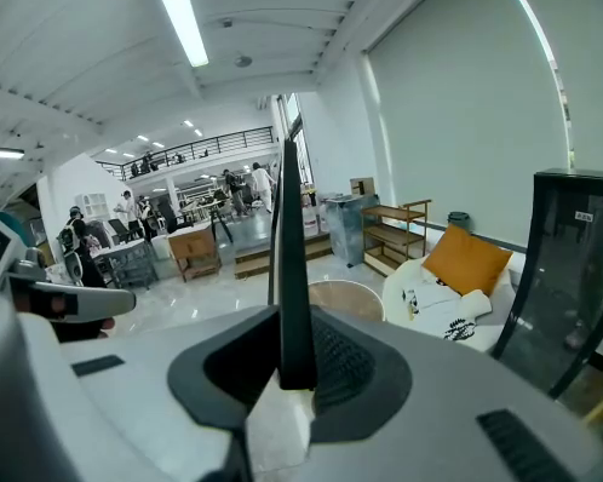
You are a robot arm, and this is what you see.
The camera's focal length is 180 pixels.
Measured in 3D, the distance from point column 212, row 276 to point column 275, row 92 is 3.01 meters.
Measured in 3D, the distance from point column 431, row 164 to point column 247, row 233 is 3.29 meters.
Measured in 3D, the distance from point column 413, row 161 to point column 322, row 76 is 1.96 meters.
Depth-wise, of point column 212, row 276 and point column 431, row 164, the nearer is point column 431, row 164.
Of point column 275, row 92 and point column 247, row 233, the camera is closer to point column 275, row 92.
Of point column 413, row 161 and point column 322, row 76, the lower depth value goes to point column 413, row 161.
